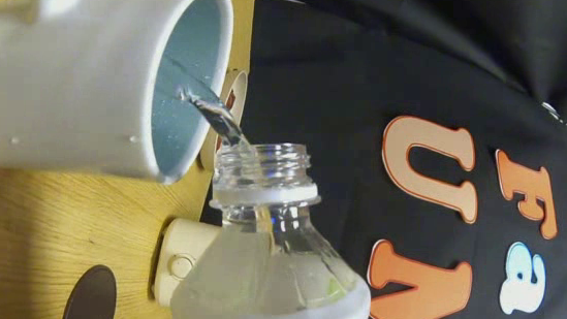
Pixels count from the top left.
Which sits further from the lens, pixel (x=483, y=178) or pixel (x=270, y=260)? pixel (x=483, y=178)
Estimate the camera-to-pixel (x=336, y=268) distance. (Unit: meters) 0.087 metres
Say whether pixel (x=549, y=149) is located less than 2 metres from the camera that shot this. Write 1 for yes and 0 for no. 1
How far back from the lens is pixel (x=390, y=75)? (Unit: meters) 0.930 metres
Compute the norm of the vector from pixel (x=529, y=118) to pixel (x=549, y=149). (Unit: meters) 0.160 metres
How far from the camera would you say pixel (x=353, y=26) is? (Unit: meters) 0.973 metres
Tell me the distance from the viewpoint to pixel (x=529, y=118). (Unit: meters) 1.065 metres
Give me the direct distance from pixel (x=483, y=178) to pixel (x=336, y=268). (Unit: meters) 0.942 metres
